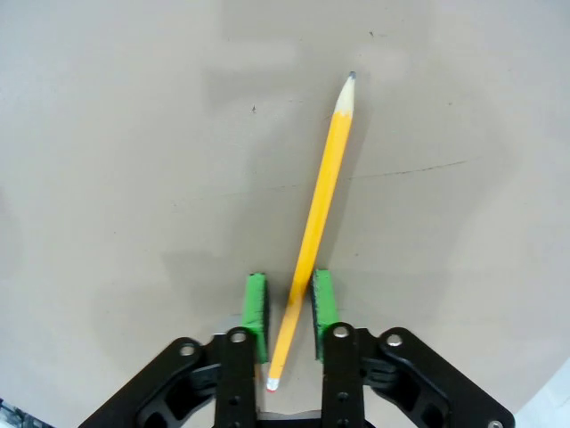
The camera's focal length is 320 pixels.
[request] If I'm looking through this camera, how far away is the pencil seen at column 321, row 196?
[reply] 12.8 centimeters
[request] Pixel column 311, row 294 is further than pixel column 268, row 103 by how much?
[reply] 3.0 centimeters
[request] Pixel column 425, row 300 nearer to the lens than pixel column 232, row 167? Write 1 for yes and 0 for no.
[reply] 0
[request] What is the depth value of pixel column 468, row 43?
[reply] 10.1 centimeters
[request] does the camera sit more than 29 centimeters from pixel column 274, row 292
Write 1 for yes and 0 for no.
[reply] 0
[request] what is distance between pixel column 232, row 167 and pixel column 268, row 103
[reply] 2.9 centimeters
